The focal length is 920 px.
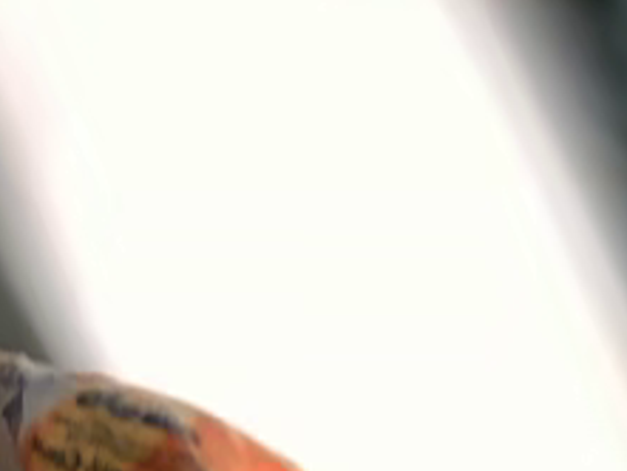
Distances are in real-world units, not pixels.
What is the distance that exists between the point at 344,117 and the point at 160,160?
110mm

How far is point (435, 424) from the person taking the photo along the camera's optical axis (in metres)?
0.552

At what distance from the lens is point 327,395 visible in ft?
1.867

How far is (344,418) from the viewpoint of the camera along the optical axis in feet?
1.868

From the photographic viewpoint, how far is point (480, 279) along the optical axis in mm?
525

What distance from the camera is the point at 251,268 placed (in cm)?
56.3

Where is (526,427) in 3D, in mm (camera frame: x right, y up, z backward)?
(115, -108, -536)

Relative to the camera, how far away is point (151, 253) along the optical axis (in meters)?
0.567

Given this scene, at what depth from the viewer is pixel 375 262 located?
54.2cm

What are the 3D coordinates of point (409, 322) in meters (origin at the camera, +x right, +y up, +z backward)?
(0.052, -0.050, -0.544)

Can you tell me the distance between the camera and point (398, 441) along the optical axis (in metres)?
0.561

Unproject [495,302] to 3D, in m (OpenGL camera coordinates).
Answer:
(0.094, -0.037, -0.526)

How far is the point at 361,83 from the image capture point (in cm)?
52.2
